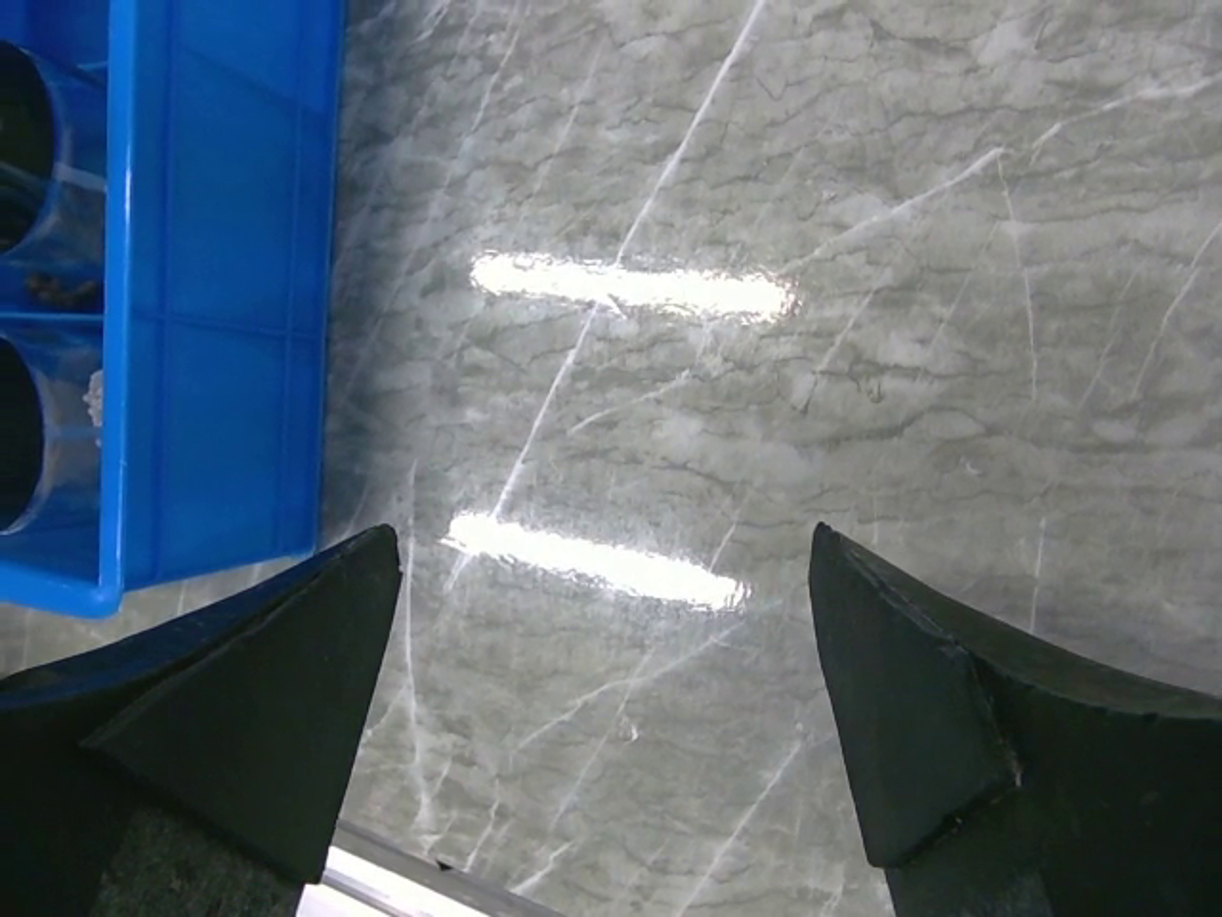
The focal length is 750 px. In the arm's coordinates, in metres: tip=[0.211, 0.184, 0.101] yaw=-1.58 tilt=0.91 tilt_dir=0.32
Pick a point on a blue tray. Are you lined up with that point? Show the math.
Blue tray: pixel (222, 86)
Where the gripper would land, going straight down: (728, 505)
Gap right in the picture: about -0.144 m
Gap up in the picture: about 0.131 m
Picture right, in the arm's axes = (cos(yaw), sin(yaw)) = (cos(-1.58), sin(-1.58)) = (-0.009, -1.000)
Picture up, in the arm's axes = (-sin(yaw), cos(yaw)) = (1.000, -0.009)
Move = gap right * picture right + gap up * picture up = -0.144 * (-0.009, -1.000) + 0.131 * (1.000, -0.009) = (0.132, 0.143) m
Target = tip + move = (0.211, 0.184) + (0.132, 0.143) = (0.343, 0.327) m
Distance to move = sqrt(0.132^2 + 0.143^2) = 0.195 m
Lined up (within 0.02 m)? 0.195 >= 0.02, so no
